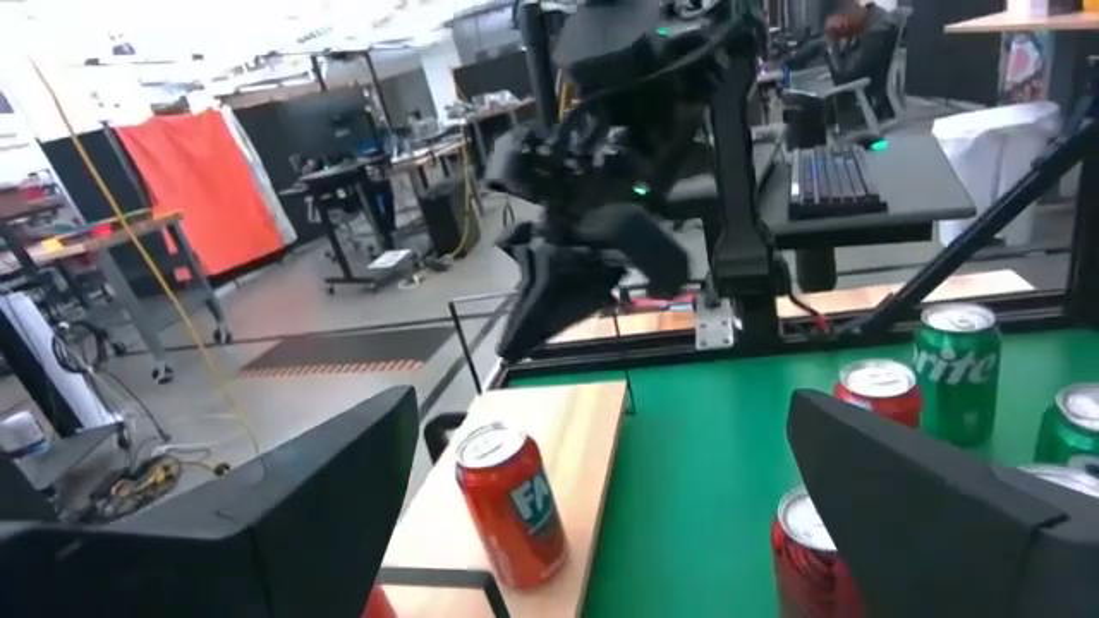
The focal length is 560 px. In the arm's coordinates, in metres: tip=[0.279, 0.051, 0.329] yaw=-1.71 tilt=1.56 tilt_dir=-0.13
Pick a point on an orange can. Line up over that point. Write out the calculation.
Orange can: at (510, 500)
Where the gripper would land: below the image
Gap right in the image ≈ -0.091 m
Gap up in the image ≈ 0.233 m
Image right, in the arm's axes = (cos(yaw), sin(yaw)) = (cos(-1.71), sin(-1.71)) = (-0.139, -0.990)
Image up, in the arm's axes = (-sin(yaw), cos(yaw)) = (0.990, -0.139)
Move = gap right × image right + gap up × image up = -0.091 × (-0.139, -0.990) + 0.233 × (0.990, -0.139) = (0.243, 0.058) m
New position = tip + move = (0.279, 0.051) + (0.243, 0.058) = (0.522, 0.109) m
Length of the move = √(0.243² + 0.058²) = 0.250 m
Lined up already (within 0.02 m)? 0.250 ≥ 0.02, so no
